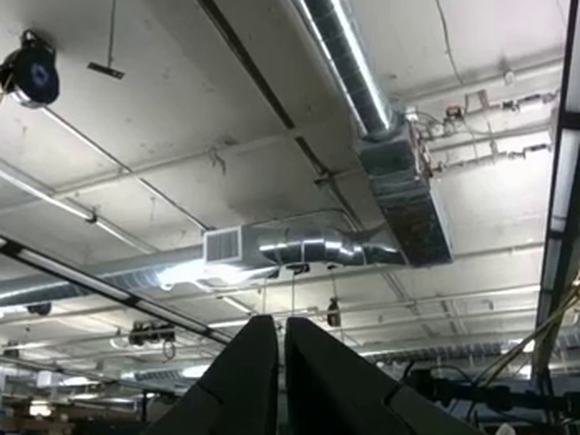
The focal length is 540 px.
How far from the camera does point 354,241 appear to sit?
144.28 inches

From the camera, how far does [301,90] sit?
2.690 m

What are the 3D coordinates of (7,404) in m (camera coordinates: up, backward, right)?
(-1.608, -4.310, -2.432)

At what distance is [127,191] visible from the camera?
3.318 metres

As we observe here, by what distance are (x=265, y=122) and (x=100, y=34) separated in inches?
37.29

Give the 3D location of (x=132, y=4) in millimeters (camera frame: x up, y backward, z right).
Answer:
(853, -2132, -635)

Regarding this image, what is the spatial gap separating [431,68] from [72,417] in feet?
13.091

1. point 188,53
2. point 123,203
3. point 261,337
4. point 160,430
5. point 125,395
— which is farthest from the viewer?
point 125,395

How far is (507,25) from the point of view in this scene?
7.703 ft

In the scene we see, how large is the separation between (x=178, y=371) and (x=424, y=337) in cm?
235.7

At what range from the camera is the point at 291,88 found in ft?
8.764

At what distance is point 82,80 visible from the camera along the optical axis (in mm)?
2486

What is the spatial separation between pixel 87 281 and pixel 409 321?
116.85 inches

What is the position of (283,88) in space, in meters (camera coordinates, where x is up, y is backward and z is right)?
(0.624, -2.666, -0.042)

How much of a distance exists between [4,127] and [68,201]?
2.430 feet

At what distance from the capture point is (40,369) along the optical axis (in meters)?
4.527

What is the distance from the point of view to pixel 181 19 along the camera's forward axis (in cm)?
222.5

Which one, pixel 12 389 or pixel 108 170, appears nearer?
pixel 108 170

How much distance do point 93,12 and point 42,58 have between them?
344 millimetres

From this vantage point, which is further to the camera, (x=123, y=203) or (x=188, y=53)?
(x=123, y=203)

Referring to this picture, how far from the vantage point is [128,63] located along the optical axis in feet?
7.956

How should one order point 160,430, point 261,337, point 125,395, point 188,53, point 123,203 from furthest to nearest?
point 125,395 > point 123,203 > point 188,53 > point 261,337 > point 160,430

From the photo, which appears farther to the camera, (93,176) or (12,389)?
(12,389)
